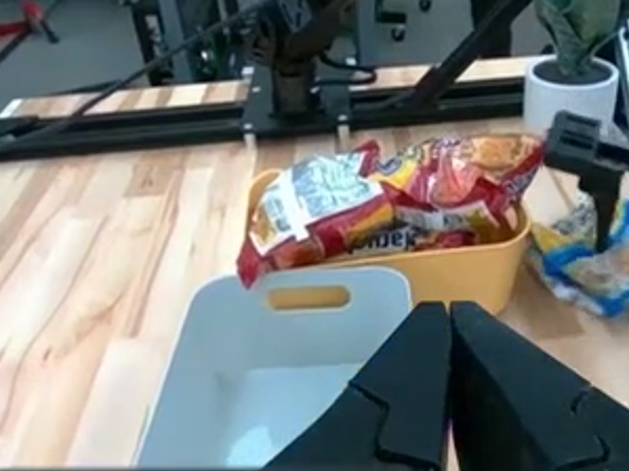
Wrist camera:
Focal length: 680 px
If I'm looking through this camera, how far away is the yellow bin located at (407, 263) (mm)? A rough figure will do. 466mm
What's nearer the camera in this picture, the point at (207, 196) or the point at (266, 406)? the point at (266, 406)
The point at (278, 91) vs the point at (560, 207): how much deeper into the scene is the first (mm)? A rough figure will do. 147mm
Tell which is farther away: the point at (339, 26) or the point at (234, 459). the point at (339, 26)
What is the depth value of the point at (102, 215) (mm)? A rough figure will do. 722mm
